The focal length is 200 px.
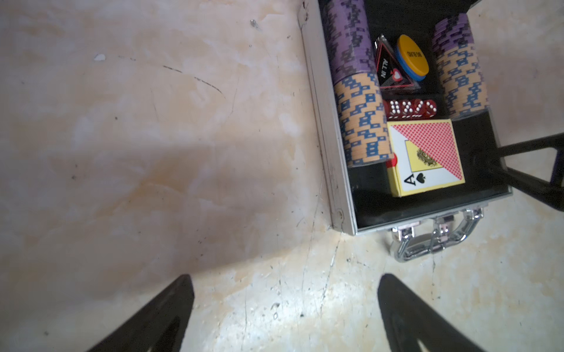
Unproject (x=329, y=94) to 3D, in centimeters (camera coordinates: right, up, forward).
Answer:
(3.8, 6.0, 16.0)

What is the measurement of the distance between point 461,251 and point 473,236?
0.028 m

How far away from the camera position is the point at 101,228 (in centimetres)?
13.1

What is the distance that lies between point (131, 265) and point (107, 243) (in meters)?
0.020

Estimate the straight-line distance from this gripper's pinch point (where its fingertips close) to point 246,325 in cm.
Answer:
8.1

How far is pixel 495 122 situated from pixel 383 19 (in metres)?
0.221

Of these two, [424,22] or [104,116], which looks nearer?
[104,116]

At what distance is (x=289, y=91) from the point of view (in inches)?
7.34

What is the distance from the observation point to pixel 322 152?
0.602ft

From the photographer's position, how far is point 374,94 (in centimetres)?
15.8

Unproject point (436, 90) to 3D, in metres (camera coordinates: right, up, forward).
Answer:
(0.165, 0.084, 0.210)

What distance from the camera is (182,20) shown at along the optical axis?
16.7 cm

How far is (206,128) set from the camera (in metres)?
0.159

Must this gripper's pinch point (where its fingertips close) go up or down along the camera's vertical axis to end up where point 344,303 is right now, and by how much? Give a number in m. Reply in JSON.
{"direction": "down", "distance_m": 0.055}

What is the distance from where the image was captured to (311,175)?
0.180 meters

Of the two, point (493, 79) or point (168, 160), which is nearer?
point (168, 160)

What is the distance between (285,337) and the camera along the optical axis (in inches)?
6.07

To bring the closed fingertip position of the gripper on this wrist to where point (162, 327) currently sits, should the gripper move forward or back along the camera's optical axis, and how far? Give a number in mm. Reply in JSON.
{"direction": "back", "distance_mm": 22}

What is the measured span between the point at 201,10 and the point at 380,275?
278mm

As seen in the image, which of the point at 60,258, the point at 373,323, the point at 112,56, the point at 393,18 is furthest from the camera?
the point at 393,18

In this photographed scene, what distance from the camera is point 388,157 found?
0.512 ft

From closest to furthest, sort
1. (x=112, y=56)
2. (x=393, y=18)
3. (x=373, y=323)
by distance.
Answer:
(x=112, y=56) → (x=373, y=323) → (x=393, y=18)

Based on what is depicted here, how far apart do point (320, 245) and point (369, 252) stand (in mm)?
52

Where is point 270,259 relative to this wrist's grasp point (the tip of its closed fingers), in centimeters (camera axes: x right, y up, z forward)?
(-1.0, -1.4, 6.4)

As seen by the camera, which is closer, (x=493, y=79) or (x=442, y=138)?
(x=442, y=138)

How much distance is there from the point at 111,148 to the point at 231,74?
0.346 ft

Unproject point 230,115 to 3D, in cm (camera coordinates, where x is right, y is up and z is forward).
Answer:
(-4.3, 4.6, 16.6)
